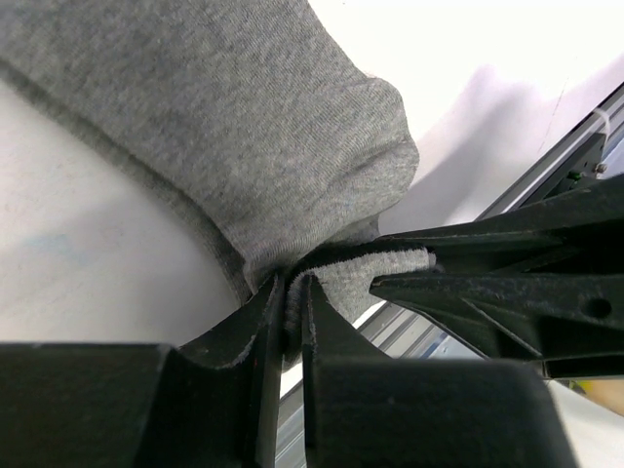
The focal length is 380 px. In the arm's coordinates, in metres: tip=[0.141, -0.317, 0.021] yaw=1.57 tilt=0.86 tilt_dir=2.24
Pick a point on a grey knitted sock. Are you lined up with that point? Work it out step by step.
Grey knitted sock: at (228, 104)
Spot straight below the gripper: (295, 281)
Gap right in the picture ≈ -0.019 m
Gap up in the picture ≈ 0.066 m
Picture right, in the arm's axes = (cos(yaw), sin(yaw)) = (cos(1.57), sin(1.57)) = (0.001, 1.000)
Picture up, in the arm's axes = (-sin(yaw), cos(yaw)) = (-1.000, 0.001)
Move = gap right · picture right + gap up · picture up = -0.019 · (0.001, 1.000) + 0.066 · (-1.000, 0.001) = (-0.066, -0.019) m
Goal = tip + move = (0.141, -0.317) + (-0.066, -0.019) = (0.075, -0.336) m
Distance to move = √((-0.066)² + (-0.019)²) = 0.069 m
Lined up (within 0.02 m)? 0.069 ≥ 0.02, so no
